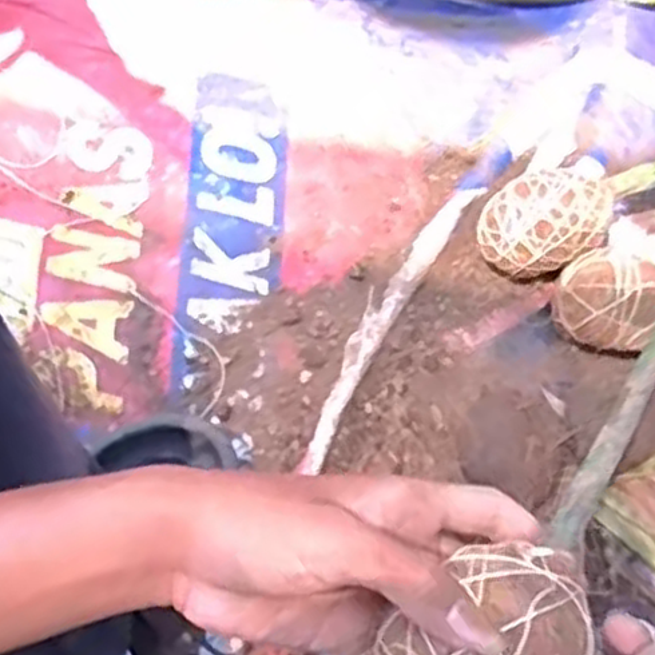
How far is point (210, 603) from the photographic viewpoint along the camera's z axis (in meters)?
0.318

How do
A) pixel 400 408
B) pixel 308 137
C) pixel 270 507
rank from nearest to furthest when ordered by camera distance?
pixel 270 507 → pixel 400 408 → pixel 308 137

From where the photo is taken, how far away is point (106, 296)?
0.681 meters

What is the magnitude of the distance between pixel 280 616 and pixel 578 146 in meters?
0.523

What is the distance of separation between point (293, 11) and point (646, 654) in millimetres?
595

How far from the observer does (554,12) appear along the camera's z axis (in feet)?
2.504

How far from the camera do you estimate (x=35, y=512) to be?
1.012ft

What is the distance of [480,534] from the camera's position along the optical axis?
0.335 metres

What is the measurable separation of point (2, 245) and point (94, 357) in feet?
0.389

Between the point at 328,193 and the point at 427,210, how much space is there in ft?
0.257

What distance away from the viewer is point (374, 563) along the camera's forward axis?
0.283 m

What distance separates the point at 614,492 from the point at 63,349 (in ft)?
1.330

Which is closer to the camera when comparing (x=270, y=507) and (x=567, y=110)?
(x=270, y=507)

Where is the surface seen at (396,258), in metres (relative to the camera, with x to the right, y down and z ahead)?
(0.052, -0.053, 0.700)

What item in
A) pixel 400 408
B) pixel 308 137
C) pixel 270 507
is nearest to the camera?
pixel 270 507

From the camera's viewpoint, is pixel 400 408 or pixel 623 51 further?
pixel 623 51

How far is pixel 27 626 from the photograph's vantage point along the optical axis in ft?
1.020

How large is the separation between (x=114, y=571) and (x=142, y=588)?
13 mm

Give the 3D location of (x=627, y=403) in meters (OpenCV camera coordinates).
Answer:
(0.111, 0.028, 0.343)

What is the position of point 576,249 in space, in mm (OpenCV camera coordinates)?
(177, -56, 654)

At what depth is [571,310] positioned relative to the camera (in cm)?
64.2

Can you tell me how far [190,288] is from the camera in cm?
68.3

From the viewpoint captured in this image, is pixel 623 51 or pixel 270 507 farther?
pixel 623 51
